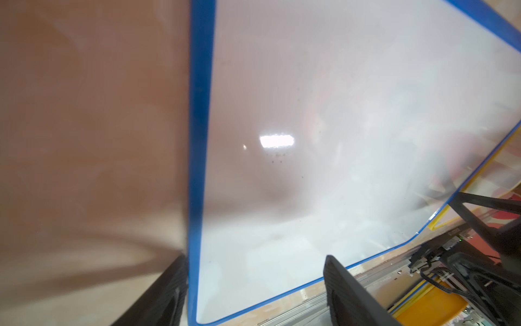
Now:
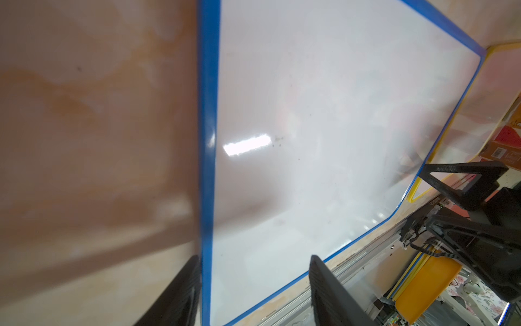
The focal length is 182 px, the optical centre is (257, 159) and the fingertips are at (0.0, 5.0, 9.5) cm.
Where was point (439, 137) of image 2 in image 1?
[479, 167]
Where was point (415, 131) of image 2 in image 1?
[453, 157]
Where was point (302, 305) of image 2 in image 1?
[295, 317]
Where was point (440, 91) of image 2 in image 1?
[496, 119]
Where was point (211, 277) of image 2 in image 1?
[198, 275]
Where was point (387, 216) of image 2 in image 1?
[403, 241]
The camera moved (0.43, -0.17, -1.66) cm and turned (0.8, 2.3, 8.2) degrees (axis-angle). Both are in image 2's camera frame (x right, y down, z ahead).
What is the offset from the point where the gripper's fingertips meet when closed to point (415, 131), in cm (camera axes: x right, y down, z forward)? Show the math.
Match in image 1: (453, 157)
Lens distortion: small
Without the rotation = (453, 157) rotated by (-0.8, -2.3, -8.2) degrees = (436, 133)
Shift in x = 436 - 415 = 21 px
Pixels from centre = 436 - 257 = 179 px
Depth = (focal length * move right - pixels from centre * move ahead) / shift = (182 * 0.43 - 179 * (-1.66)) / 21 = (78.26 - (-297.14)) / 21 = 375.4 / 21 = 17.9 cm
Right of the camera ≈ 15.5 cm
Down from the camera ≈ -2.6 cm
Offset = (right, down, depth) - fingertips = (15.5, -2.6, 17.9) - (0.0, 5.0, 9.5) = (15.5, -7.6, 8.4) cm
Would the fingertips close on that exact spot? no
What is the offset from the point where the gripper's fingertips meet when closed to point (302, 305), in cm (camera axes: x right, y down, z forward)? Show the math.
Match in image 1: (295, 317)
Lens distortion: small
Without the rotation = (295, 317) rotated by (-0.8, -2.3, -8.2) degrees = (310, 313)
Shift in x = 310 - 302 = 8 px, too small to triangulate
Estimated depth ≈ 26.5 cm
Right of the camera ≈ 6.5 cm
Down from the camera ≈ 19.8 cm
Offset = (right, down, depth) - fingertips = (6.5, 19.8, 26.5) - (0.0, 5.0, 9.5) = (6.5, 14.8, 17.0) cm
Would the fingertips close on that exact spot? no
